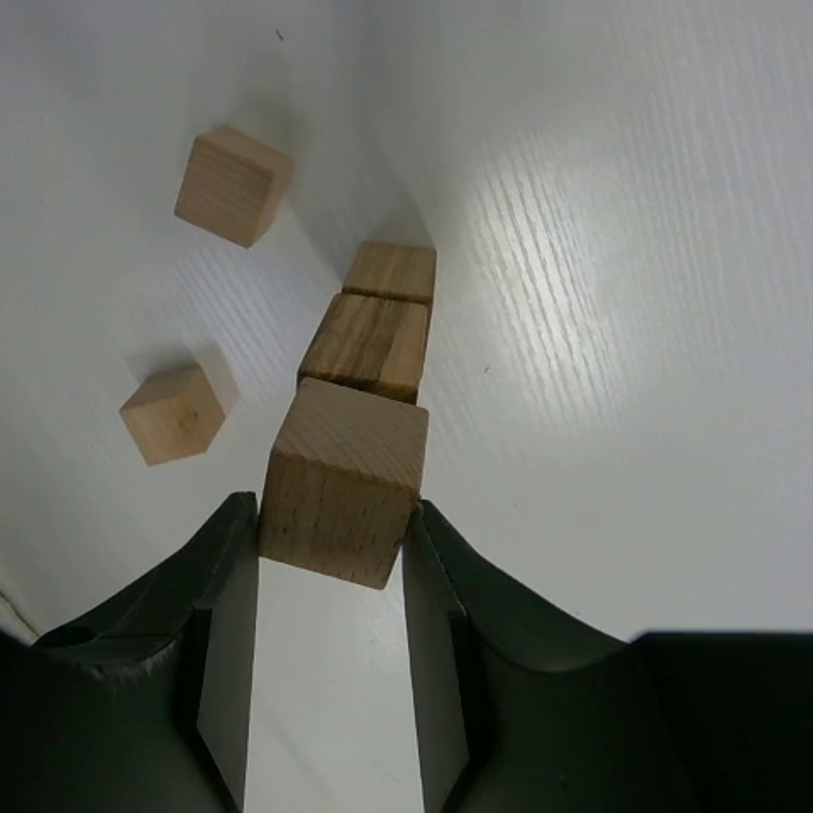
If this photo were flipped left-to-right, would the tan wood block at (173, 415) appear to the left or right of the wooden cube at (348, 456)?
right

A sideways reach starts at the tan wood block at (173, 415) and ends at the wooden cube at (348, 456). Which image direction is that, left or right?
right

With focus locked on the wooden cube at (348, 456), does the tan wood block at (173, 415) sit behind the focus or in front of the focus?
behind the focus

